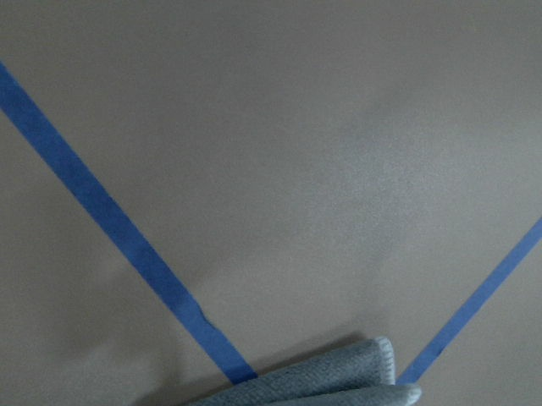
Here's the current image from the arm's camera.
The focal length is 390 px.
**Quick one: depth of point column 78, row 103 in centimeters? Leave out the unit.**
14.9

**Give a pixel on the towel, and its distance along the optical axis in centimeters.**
column 339, row 385, 18.2 centimetres

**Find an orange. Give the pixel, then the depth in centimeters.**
Orange not found

